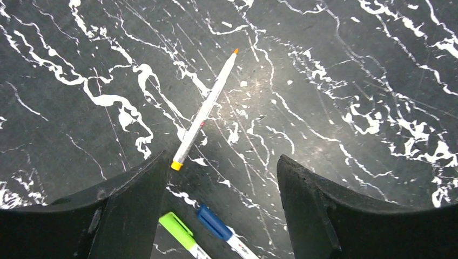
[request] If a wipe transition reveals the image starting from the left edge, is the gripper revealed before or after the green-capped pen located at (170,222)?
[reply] after
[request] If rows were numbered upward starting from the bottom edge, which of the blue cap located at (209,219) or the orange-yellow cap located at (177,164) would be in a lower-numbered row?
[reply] the blue cap
